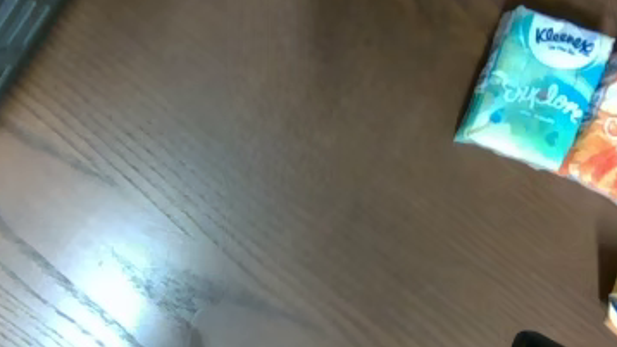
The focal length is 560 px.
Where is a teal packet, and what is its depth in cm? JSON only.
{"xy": [550, 56], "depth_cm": 28.1}
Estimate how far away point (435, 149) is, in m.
0.32
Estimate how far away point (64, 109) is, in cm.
33.2
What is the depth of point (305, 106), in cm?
32.2
